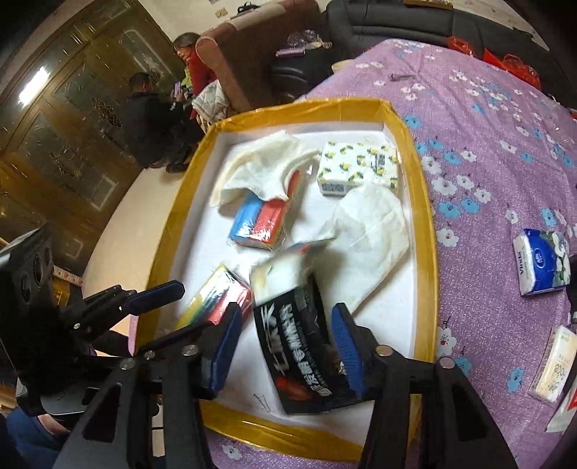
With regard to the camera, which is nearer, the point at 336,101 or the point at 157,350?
the point at 157,350

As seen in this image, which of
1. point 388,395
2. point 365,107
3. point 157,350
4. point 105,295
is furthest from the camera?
point 365,107

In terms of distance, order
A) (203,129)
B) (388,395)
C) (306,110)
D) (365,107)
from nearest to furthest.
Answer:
(388,395)
(365,107)
(306,110)
(203,129)

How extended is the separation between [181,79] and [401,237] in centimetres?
331.3

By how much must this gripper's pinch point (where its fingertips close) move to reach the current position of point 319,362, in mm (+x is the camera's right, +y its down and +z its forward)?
(18, 28, -15)

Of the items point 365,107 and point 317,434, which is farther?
point 365,107

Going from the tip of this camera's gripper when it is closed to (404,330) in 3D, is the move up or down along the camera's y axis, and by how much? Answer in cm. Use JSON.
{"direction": "down", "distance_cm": 2.3}

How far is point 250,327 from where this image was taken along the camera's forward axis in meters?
0.176

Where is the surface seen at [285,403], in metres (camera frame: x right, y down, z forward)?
(0.000, 0.108, 0.128)

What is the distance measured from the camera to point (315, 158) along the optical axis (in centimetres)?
20.2

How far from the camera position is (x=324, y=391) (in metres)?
0.116

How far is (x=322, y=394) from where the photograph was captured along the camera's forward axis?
116mm

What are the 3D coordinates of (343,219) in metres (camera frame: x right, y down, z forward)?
(0.043, -0.022, 0.159)

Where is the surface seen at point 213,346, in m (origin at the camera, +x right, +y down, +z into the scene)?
(-0.029, 0.039, 0.080)

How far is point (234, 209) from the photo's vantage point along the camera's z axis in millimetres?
230

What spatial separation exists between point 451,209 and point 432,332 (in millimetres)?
124

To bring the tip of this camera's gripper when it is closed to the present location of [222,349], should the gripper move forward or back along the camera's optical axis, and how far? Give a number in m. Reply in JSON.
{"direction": "back", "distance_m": 0.048}

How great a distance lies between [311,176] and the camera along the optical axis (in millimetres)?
214

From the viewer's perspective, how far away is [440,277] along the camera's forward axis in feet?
0.476

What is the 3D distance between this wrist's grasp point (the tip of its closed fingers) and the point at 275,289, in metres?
0.014

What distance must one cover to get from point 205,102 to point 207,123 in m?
0.363

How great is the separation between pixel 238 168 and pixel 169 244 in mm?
104

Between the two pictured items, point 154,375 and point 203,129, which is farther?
point 203,129

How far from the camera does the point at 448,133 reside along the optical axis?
7.37 inches

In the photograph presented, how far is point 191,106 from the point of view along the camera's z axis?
4.661 ft

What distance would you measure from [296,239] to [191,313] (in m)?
0.114

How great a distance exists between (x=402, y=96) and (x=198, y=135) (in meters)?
1.819
